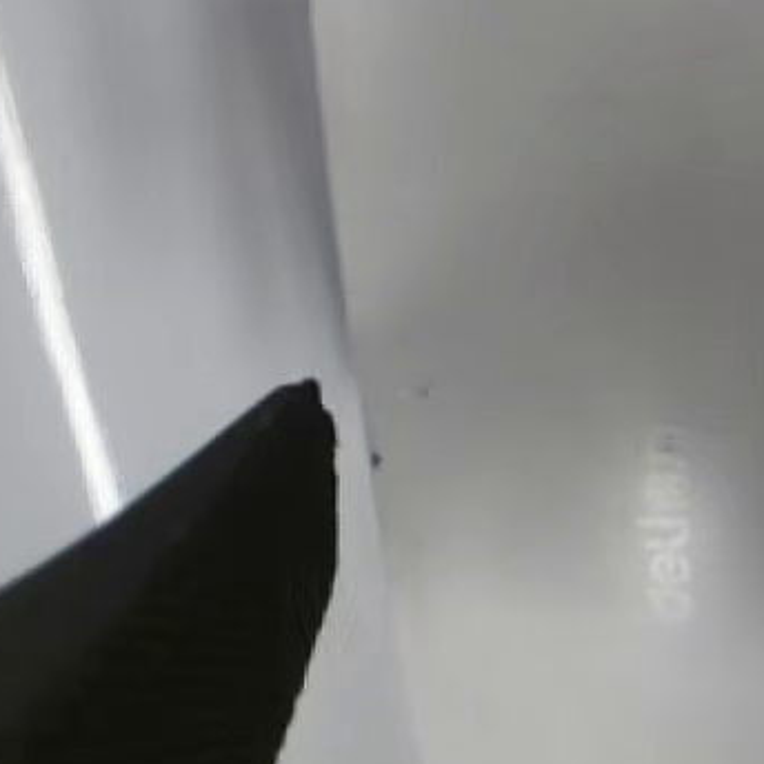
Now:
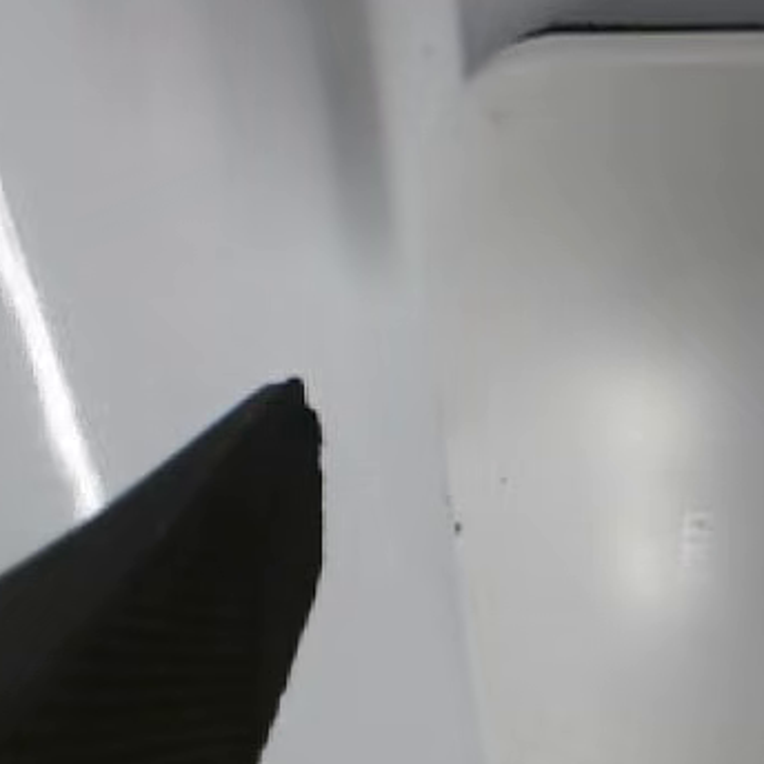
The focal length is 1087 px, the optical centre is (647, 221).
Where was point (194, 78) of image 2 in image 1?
out of view
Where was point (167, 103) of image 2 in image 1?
out of view
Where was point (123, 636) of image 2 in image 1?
on the gripper
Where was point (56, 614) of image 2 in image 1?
on the gripper
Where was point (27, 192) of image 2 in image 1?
out of view
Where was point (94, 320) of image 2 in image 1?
out of view
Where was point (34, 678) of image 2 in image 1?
on the gripper
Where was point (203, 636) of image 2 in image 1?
on the gripper
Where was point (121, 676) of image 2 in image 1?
on the gripper
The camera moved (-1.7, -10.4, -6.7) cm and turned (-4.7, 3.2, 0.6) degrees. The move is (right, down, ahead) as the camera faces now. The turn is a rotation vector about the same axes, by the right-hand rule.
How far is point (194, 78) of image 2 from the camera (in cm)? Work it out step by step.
Match in image 1: out of view, so can't triangulate
Depth ≈ 14.7 cm
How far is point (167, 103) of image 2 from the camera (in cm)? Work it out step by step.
Match in image 1: out of view, so can't triangulate
Depth ≈ 14.9 cm
